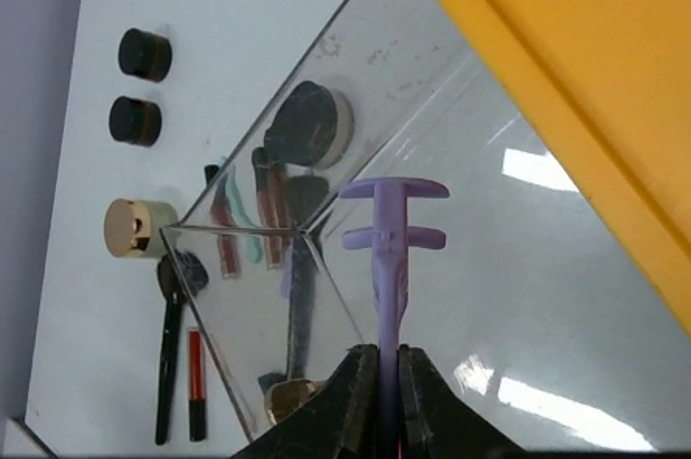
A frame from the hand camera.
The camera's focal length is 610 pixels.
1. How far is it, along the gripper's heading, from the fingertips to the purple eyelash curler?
Something like 0.8 cm.
